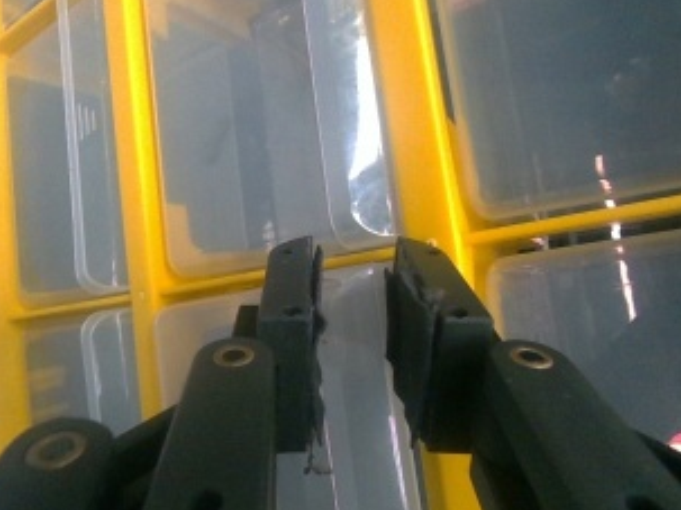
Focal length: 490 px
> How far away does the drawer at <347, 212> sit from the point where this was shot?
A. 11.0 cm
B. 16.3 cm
A. 11.0 cm
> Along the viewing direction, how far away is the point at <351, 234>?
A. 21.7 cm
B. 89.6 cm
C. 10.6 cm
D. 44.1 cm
C. 10.6 cm
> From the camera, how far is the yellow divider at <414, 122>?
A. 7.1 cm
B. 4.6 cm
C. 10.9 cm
C. 10.9 cm
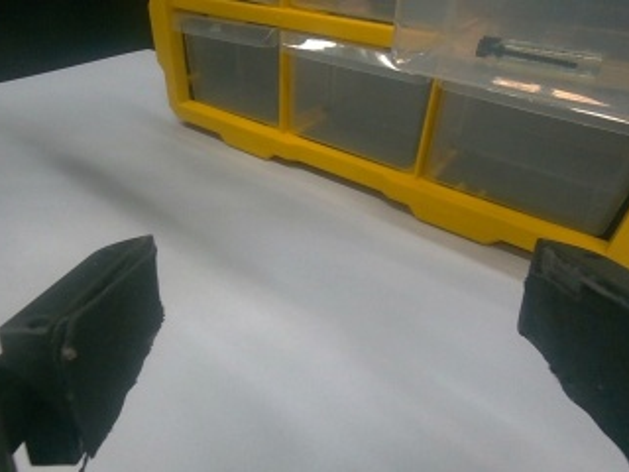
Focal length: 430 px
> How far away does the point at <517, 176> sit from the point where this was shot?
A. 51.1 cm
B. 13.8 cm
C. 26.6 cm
C. 26.6 cm
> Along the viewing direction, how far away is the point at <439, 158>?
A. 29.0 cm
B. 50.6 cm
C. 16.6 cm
A. 29.0 cm
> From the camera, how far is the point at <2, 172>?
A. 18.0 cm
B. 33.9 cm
B. 33.9 cm
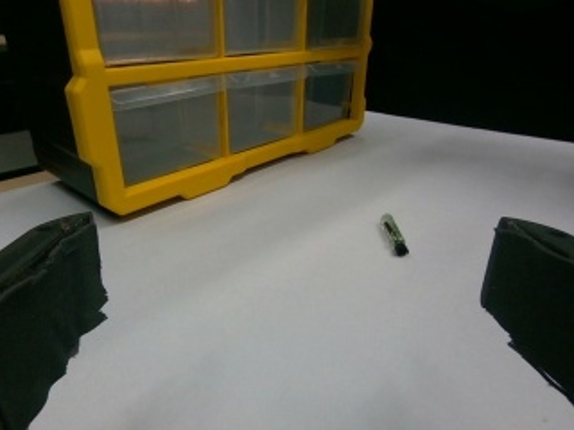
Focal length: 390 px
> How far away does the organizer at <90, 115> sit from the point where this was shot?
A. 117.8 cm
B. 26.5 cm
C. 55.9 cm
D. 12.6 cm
B. 26.5 cm
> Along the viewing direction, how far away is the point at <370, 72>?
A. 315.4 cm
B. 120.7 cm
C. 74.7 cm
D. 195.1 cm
C. 74.7 cm
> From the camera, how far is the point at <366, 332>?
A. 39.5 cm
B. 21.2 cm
B. 21.2 cm
